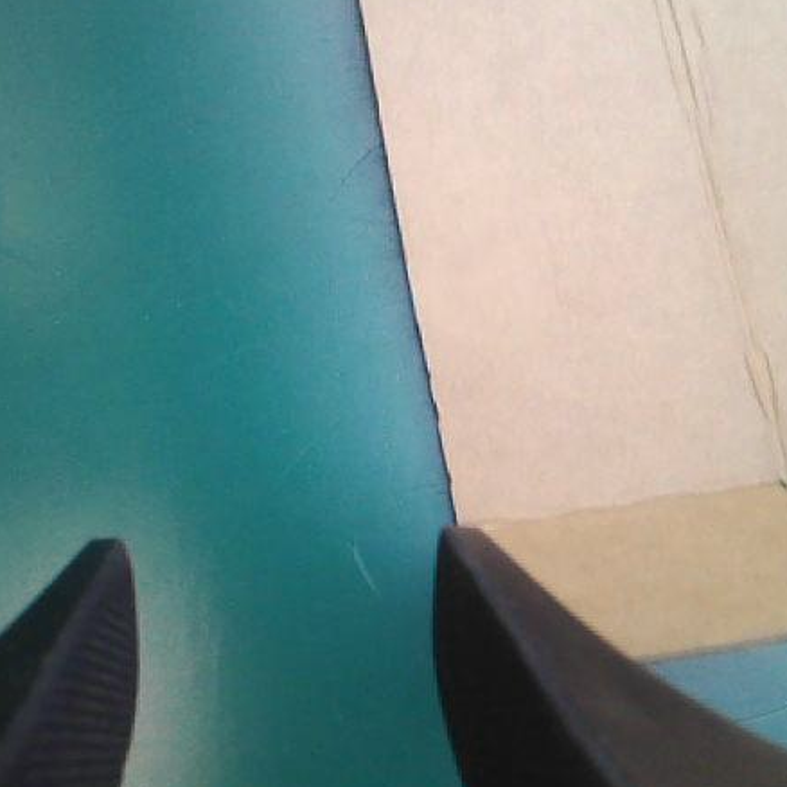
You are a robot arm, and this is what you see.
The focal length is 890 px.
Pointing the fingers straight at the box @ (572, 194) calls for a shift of 9.9 cm right and 2.0 cm up.
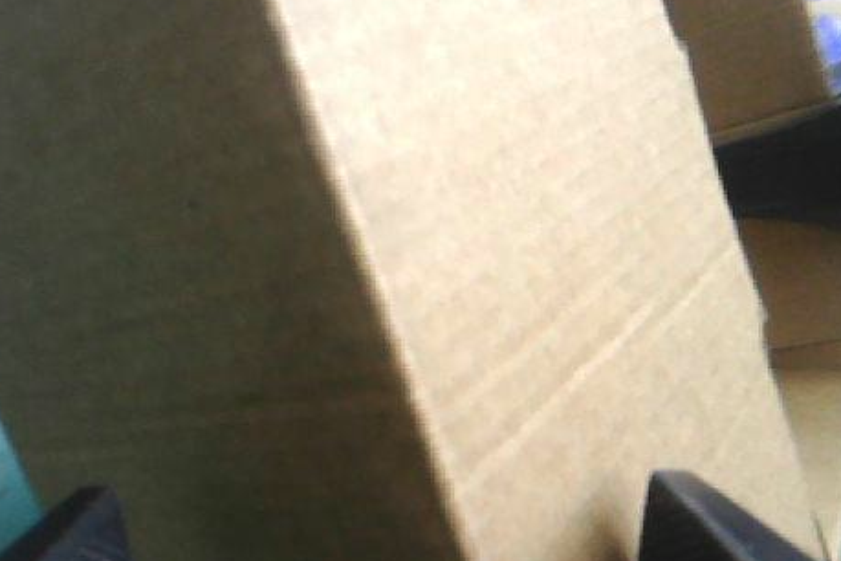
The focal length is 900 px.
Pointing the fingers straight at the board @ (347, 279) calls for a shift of 0.4 cm left and 4.2 cm up.
